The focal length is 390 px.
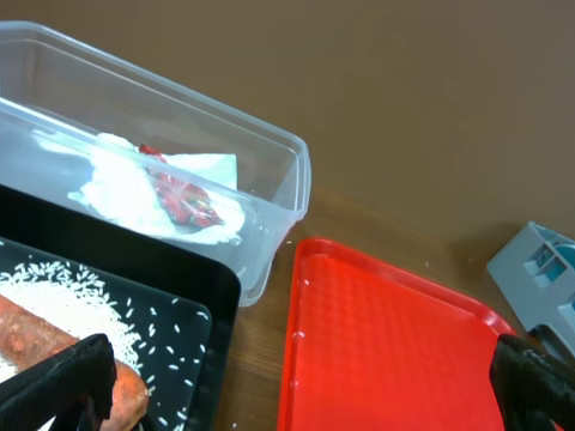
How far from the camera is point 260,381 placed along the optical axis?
0.958ft

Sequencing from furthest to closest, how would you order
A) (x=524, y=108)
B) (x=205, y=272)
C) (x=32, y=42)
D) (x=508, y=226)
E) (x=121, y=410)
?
1. (x=508, y=226)
2. (x=524, y=108)
3. (x=32, y=42)
4. (x=205, y=272)
5. (x=121, y=410)

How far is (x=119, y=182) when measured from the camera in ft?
0.954

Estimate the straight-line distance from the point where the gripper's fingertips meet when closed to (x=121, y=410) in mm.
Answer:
152

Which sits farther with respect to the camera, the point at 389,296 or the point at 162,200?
the point at 389,296

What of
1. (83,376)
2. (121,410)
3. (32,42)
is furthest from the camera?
(32,42)

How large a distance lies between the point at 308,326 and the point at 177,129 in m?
0.261

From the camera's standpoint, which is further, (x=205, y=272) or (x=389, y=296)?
(x=389, y=296)

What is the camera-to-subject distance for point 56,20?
21.11 inches

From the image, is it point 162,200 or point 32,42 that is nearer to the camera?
point 162,200

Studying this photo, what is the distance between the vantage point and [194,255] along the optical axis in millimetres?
311

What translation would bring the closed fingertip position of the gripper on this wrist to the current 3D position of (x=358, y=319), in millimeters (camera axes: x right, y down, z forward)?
(69, 71, 296)

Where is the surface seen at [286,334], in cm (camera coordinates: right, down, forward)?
(0.0, 10.2, 33.3)

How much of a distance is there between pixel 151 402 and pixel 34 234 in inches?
6.26

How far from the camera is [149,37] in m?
0.539

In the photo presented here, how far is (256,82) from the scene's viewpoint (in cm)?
55.8

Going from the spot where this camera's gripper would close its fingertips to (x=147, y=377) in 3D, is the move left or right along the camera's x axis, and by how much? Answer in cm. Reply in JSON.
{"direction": "left", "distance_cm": 9.4}

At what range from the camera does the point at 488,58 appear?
1.687 feet

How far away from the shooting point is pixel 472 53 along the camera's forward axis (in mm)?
513

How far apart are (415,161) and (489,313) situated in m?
0.245

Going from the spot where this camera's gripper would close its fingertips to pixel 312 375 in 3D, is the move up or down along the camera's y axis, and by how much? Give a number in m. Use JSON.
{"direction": "down", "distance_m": 0.094}

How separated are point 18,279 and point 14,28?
26.4cm

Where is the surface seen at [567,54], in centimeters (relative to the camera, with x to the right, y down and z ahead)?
(37.8, -21.8, 50.3)

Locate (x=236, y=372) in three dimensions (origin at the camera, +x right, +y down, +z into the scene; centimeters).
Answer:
(-3.7, 11.7, 28.9)

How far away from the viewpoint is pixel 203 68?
1.822ft

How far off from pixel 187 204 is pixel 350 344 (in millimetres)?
195

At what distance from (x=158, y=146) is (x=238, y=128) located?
0.098m
